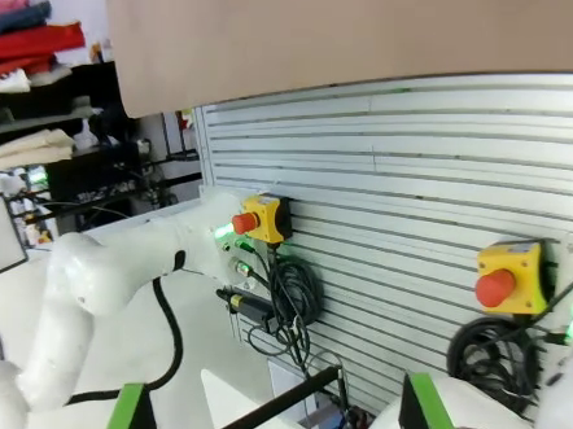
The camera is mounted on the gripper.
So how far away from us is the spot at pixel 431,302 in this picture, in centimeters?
68.6 centimeters, roughly.
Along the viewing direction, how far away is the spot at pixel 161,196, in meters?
About 3.154 meters.
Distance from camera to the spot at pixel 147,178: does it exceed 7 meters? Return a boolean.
False
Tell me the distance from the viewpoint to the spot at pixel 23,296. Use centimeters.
It's roughly 102.7 centimeters from the lens.
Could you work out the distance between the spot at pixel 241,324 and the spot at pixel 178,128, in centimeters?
About 191.5 centimeters.
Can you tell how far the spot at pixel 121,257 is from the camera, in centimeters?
That's 80.6 centimeters.
